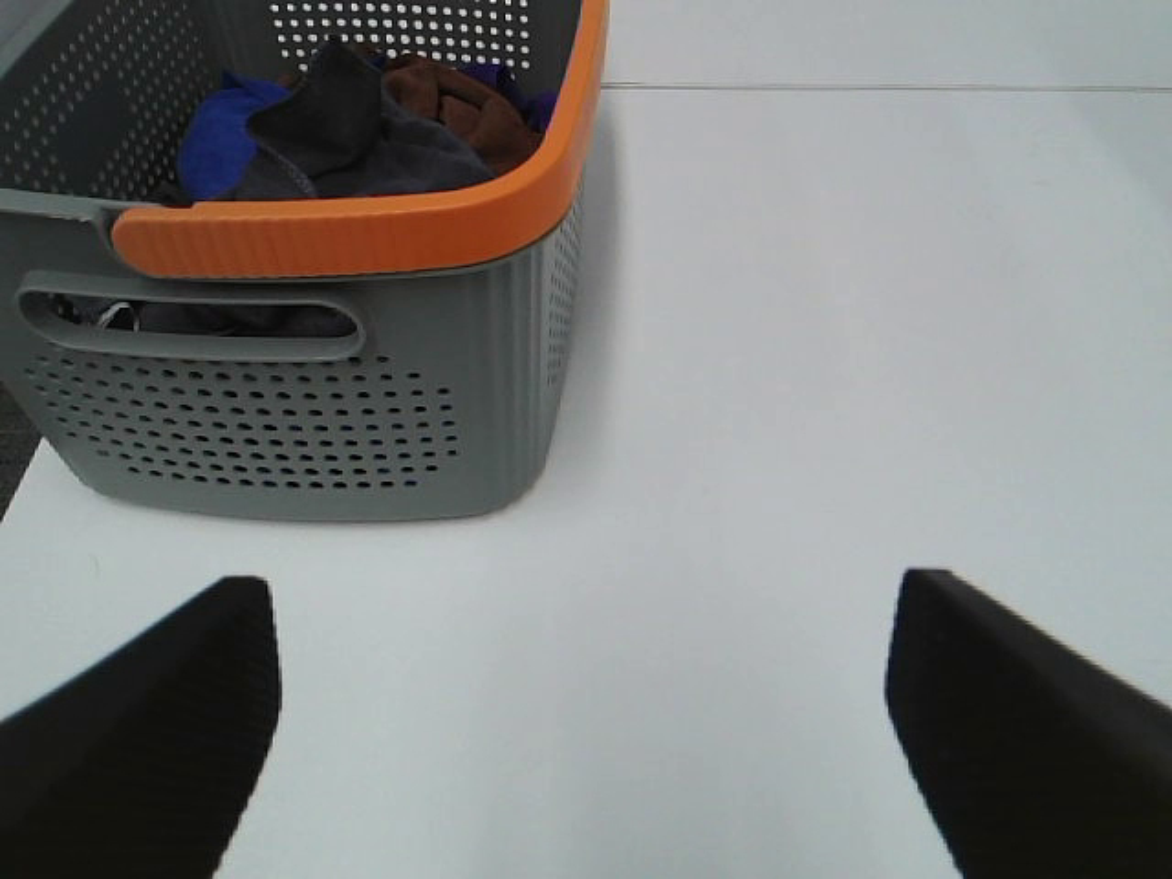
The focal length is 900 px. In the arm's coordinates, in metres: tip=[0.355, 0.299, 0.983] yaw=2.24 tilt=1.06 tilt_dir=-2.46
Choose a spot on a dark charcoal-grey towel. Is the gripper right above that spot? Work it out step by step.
Dark charcoal-grey towel: pixel (358, 138)
Going straight down, the gripper lands: below the picture
Gap right in the picture ≈ -0.117 m
Gap up in the picture ≈ 0.352 m
Picture right, in the arm's axes = (cos(yaw), sin(yaw)) = (cos(2.24), sin(2.24)) = (-0.620, 0.784)
Picture up, in the arm's axes = (-sin(yaw), cos(yaw)) = (-0.784, -0.620)
Move = gap right × picture right + gap up × picture up = -0.117 × (-0.620, 0.784) + 0.352 × (-0.784, -0.620) = (-0.203, -0.310) m
Target = tip + move = (0.355, 0.299) + (-0.203, -0.310) = (0.152, -0.011) m
Distance to move = √((-0.203)² + (-0.310)²) = 0.371 m
Lined up (within 0.02 m)? 0.371 ≥ 0.02, so no
